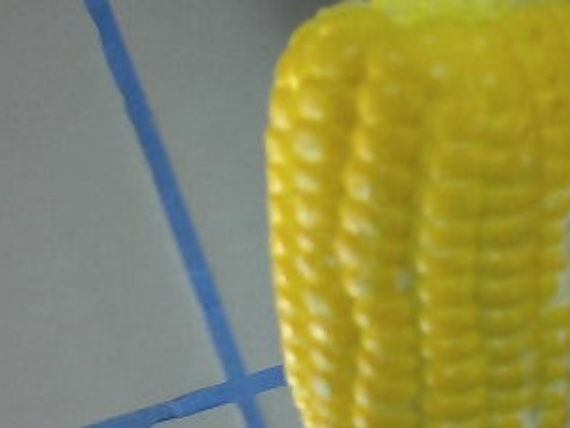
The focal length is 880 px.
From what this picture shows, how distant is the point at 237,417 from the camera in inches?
16.30

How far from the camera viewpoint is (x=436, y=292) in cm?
12.1

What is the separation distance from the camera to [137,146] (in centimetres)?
38.4

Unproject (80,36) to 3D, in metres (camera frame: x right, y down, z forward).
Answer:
(-0.086, -0.075, 0.374)

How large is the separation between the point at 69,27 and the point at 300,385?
274 millimetres

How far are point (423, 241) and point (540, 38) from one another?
0.108 feet

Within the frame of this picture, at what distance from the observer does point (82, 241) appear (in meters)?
0.398

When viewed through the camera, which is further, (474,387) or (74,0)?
(74,0)

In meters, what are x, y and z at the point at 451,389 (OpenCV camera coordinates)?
(0.024, 0.025, 0.127)

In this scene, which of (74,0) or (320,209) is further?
(74,0)

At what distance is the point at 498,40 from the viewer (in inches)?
4.60

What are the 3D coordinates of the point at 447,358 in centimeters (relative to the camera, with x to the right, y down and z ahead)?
(2.3, 2.1, 12.5)

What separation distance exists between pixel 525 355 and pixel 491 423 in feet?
0.039

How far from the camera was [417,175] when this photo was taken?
115 mm

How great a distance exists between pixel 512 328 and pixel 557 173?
24mm

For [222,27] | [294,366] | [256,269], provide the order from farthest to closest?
[256,269] → [222,27] → [294,366]

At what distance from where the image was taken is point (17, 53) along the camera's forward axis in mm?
379

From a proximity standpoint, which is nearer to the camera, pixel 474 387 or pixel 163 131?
pixel 474 387

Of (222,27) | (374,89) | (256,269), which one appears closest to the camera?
(374,89)

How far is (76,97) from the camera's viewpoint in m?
0.381

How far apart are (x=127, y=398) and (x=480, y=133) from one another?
33.3 cm

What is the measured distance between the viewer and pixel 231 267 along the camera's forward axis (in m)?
0.394

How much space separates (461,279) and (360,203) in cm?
1.8
